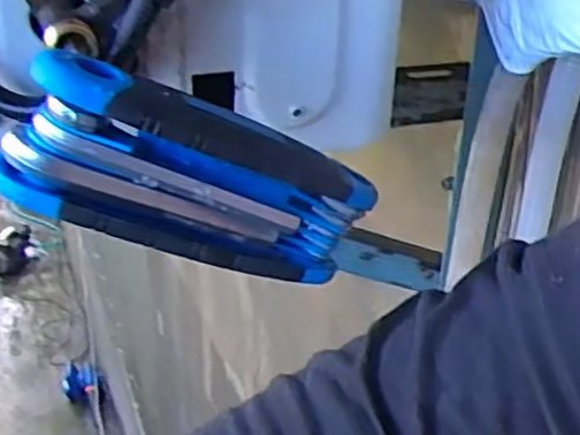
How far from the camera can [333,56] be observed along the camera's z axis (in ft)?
1.091

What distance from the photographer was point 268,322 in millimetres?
1206

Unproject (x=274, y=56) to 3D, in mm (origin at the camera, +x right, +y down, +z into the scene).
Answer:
(-6, -65, 325)

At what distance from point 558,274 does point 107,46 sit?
0.159 meters

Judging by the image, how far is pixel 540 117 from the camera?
1.465 ft

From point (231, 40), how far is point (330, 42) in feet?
0.134

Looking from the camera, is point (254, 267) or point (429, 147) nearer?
point (254, 267)

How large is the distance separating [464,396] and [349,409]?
36mm

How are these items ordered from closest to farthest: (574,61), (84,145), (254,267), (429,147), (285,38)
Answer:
(84,145) → (254,267) → (285,38) → (574,61) → (429,147)

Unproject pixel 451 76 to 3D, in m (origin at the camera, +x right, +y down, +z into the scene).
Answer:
(0.099, -0.087, 0.497)

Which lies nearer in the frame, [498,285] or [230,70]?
[498,285]

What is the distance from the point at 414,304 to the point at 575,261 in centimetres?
5.4

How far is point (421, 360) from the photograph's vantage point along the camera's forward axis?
23.6cm

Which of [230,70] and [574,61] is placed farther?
[574,61]

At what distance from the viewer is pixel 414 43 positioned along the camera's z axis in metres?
0.576

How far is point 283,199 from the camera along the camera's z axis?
0.248m

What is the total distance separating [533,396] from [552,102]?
25.9cm

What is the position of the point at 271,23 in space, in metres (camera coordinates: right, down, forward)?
(-0.007, -0.076, 0.318)

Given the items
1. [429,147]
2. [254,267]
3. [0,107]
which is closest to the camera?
[254,267]

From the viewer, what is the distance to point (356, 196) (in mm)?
249

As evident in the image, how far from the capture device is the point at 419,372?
0.234 m

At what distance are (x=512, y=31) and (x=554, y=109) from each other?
55 mm

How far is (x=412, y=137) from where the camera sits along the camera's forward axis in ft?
2.143
